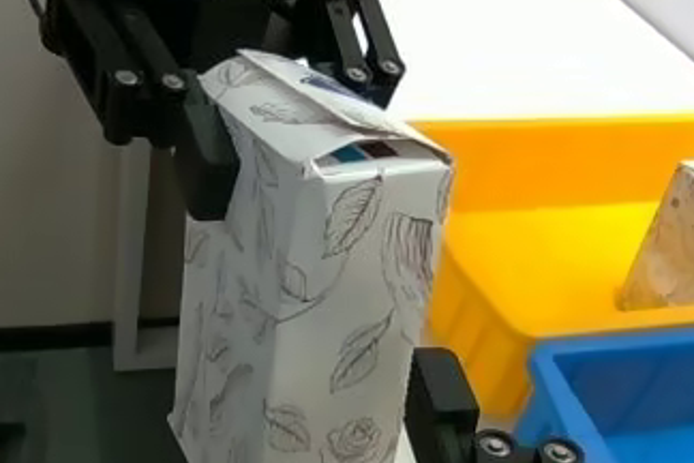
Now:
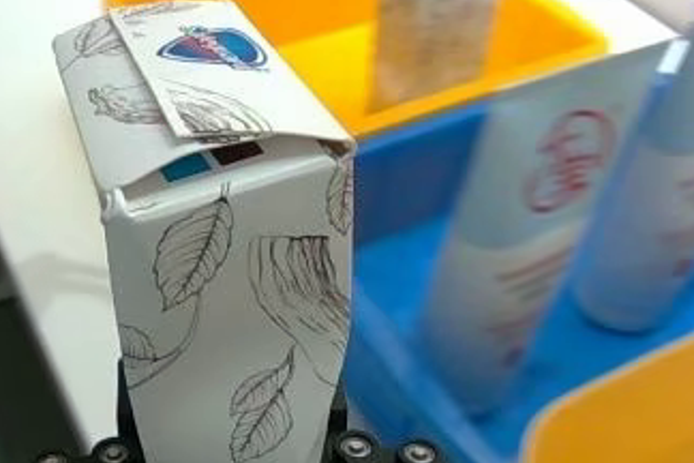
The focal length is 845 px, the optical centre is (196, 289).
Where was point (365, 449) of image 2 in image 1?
on the gripper
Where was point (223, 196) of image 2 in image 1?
moved
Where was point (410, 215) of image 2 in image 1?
[661, 416]
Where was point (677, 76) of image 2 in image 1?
out of view
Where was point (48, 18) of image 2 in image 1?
hidden
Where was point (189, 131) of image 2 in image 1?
moved
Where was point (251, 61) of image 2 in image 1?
moved
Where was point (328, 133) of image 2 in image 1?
moved
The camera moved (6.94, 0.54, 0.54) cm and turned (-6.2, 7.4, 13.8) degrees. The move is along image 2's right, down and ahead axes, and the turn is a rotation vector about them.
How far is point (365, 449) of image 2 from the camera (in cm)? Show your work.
Same point in image 1: it moves with the camera, so can't triangulate
Depth by eye ~ 15.4 cm
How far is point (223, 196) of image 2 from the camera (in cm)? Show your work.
Same point in image 1: it moved, so can't triangulate
Depth by eye ~ 11.3 cm
